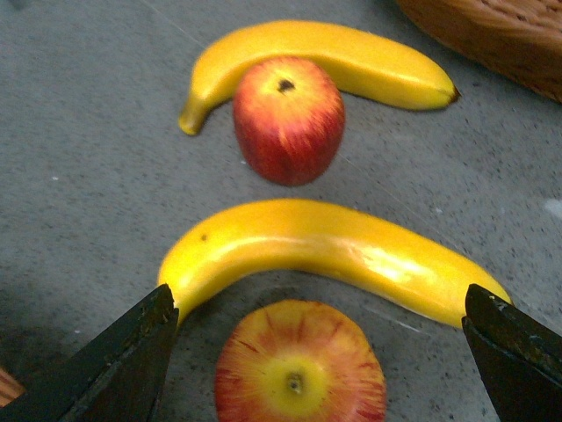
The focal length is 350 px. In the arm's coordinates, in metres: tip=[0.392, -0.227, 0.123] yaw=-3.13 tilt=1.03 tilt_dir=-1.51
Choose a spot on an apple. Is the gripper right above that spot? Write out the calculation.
Apple: pixel (297, 360)
Going straight down, the gripper lands at: (309, 321)
Offset right in the image ≈ -0.005 m
Offset up in the image ≈ -0.014 m
Image right, in the arm's axes = (cos(yaw), sin(yaw)) = (cos(-3.13), sin(-3.13)) = (-1.000, -0.012)
Image up, in the arm's axes = (-sin(yaw), cos(yaw)) = (0.012, -1.000)
Move = offset right * image right + offset up * image up = -0.005 * (-1.000, -0.012) + (-0.014) * (0.012, -1.000) = (0.005, 0.014) m
New position = tip + move = (0.392, -0.227) + (0.005, 0.014) = (0.397, -0.213) m
Length of the move = sqrt(0.005^2 + 0.014^2) = 0.015 m
Lined up (within 0.02 m)? 0.015 < 0.02, so yes
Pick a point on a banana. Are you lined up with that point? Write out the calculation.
Banana: pixel (338, 242)
Going straight down, the gripper lands at: (309, 321)
Offset right in the image ≈ 0.017 m
Offset up in the image ≈ 0.045 m
Image right, in the arm's axes = (cos(yaw), sin(yaw)) = (cos(-3.13), sin(-3.13)) = (-1.000, -0.012)
Image up, in the arm's axes = (-sin(yaw), cos(yaw)) = (0.012, -1.000)
Move = offset right * image right + offset up * image up = 0.017 * (-1.000, -0.012) + 0.045 * (0.012, -1.000) = (-0.016, -0.045) m
New position = tip + move = (0.392, -0.227) + (-0.016, -0.045) = (0.376, -0.272) m
Length of the move = sqrt((-0.016)^2 + (-0.045)^2) = 0.048 m
Lined up (within 0.02 m)? 0.048 >= 0.02, so no
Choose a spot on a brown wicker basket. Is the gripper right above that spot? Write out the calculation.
Brown wicker basket: pixel (510, 35)
Going straight down, the gripper lands at: (309, 321)
Offset right in the image ≈ 0.136 m
Offset up in the image ≈ 0.182 m
Image right, in the arm's axes = (cos(yaw), sin(yaw)) = (cos(-3.13), sin(-3.13)) = (-1.000, -0.012)
Image up, in the arm's axes = (-sin(yaw), cos(yaw)) = (0.012, -1.000)
Move = offset right * image right + offset up * image up = 0.136 * (-1.000, -0.012) + 0.182 * (0.012, -1.000) = (-0.134, -0.184) m
New position = tip + move = (0.392, -0.227) + (-0.134, -0.184) = (0.258, -0.411) m
Length of the move = sqrt((-0.134)^2 + (-0.184)^2) = 0.228 m
Lined up (within 0.02 m)? 0.228 >= 0.02, so no
